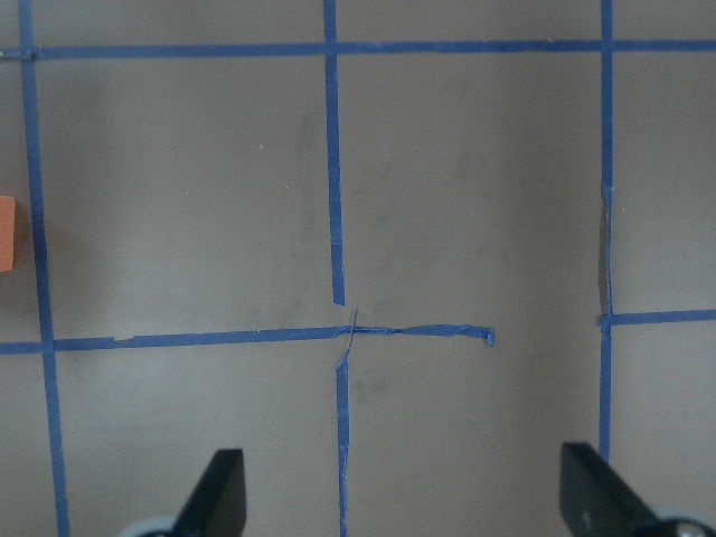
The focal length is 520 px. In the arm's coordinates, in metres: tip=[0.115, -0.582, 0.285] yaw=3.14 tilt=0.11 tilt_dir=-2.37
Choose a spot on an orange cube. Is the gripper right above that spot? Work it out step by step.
Orange cube: pixel (6, 201)
Spot straight below the gripper: (351, 328)
Offset right in the image ≈ -0.273 m
Offset up in the image ≈ 0.113 m
Image right, in the arm's axes = (cos(yaw), sin(yaw)) = (cos(3.14), sin(3.14)) = (-1.000, 0.002)
Image up, in the arm's axes = (-sin(yaw), cos(yaw)) = (-0.002, -1.000)
Move = offset right · image right + offset up · image up = -0.273 · (-1.000, 0.002) + 0.113 · (-0.002, -1.000) = (0.273, -0.114) m
Target = tip + move = (0.115, -0.582) + (0.273, -0.114) = (0.388, -0.696) m
Distance to move = √(0.273² + (-0.114)²) = 0.296 m
Lined up (within 0.02 m)? 0.296 ≥ 0.02, so no
